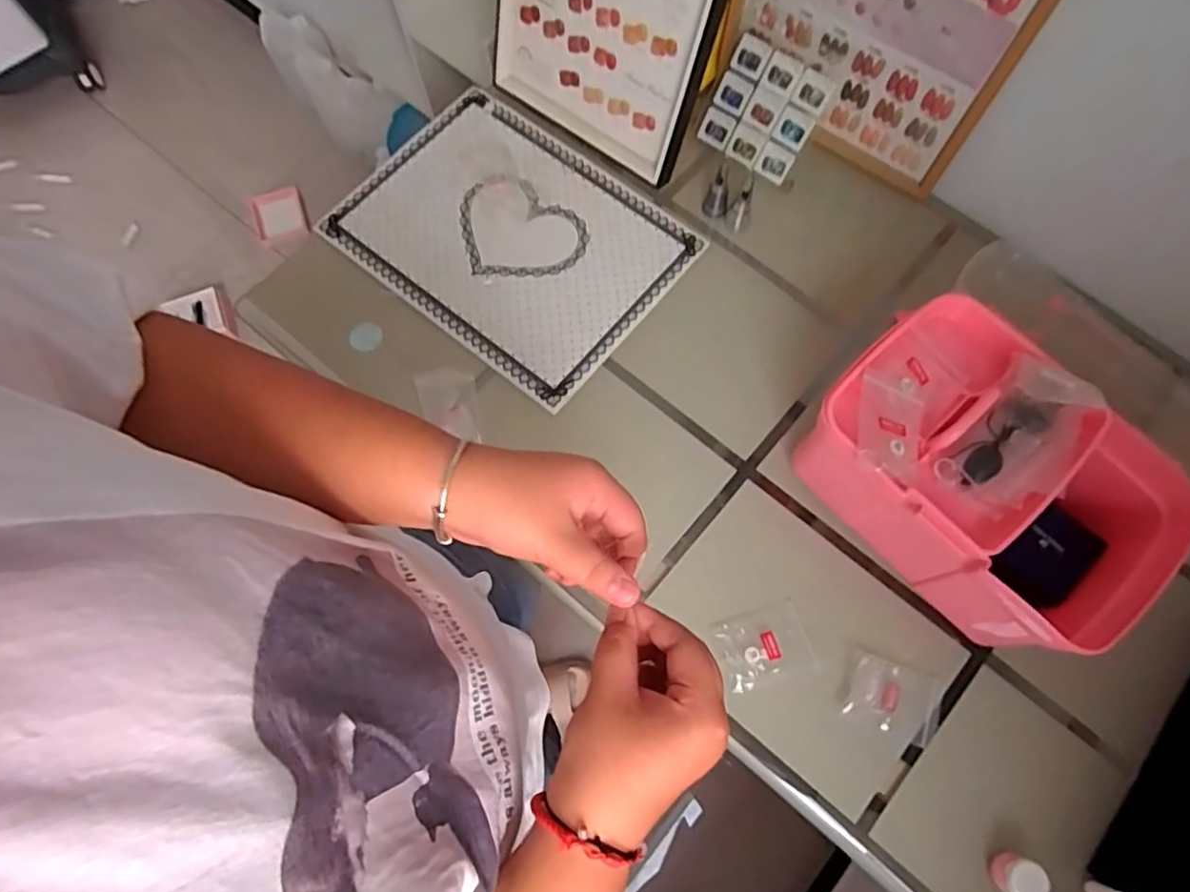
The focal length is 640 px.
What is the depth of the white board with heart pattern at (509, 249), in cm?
78.6
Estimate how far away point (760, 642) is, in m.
0.644
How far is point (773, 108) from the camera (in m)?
0.771
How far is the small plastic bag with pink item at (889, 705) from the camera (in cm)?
63.6
